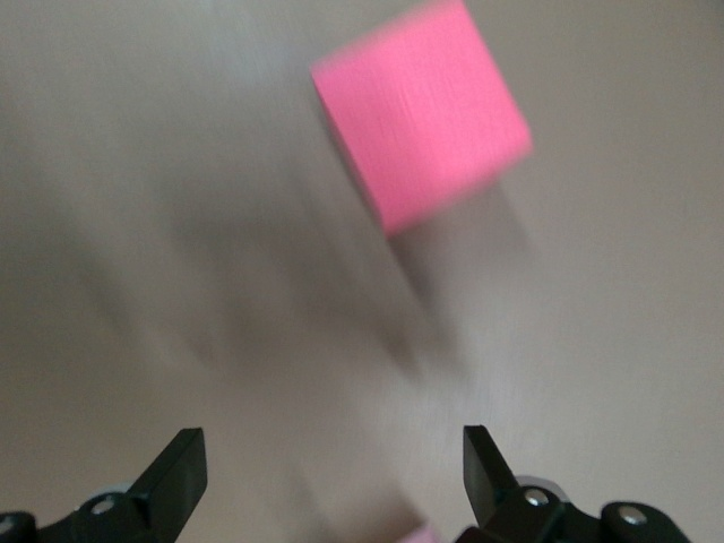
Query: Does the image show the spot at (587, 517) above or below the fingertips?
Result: below
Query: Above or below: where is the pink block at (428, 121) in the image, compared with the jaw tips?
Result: above
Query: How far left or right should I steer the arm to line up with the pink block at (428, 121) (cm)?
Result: 3.3 cm right
